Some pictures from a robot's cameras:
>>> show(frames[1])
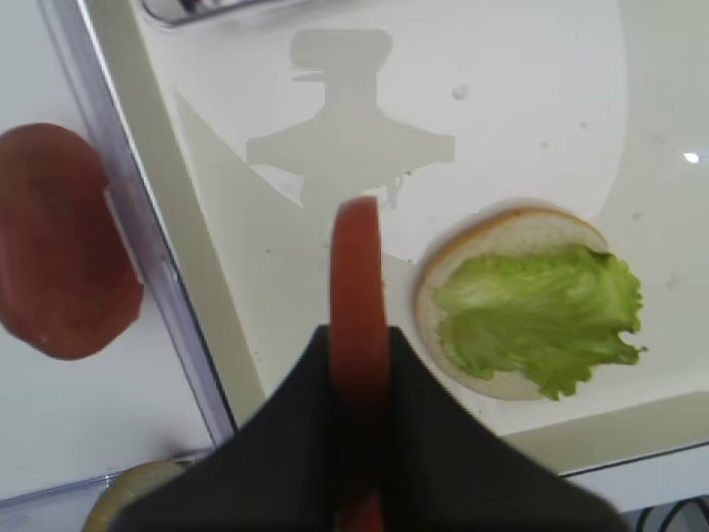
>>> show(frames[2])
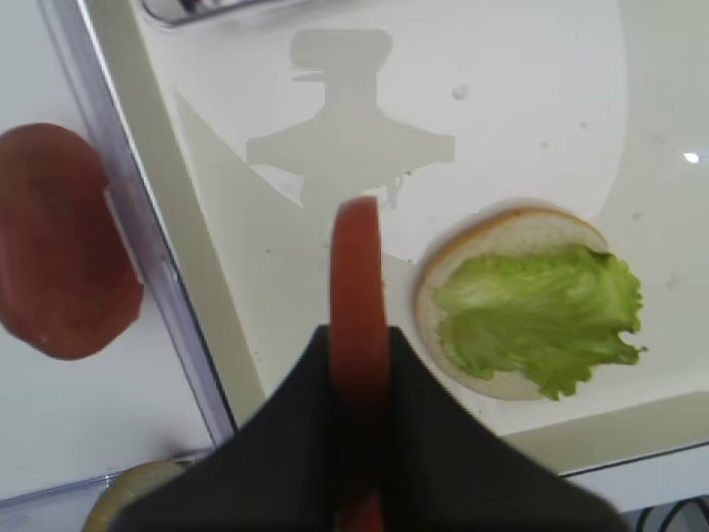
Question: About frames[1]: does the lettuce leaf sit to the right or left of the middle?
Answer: right

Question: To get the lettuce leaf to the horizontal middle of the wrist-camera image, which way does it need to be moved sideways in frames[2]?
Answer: left

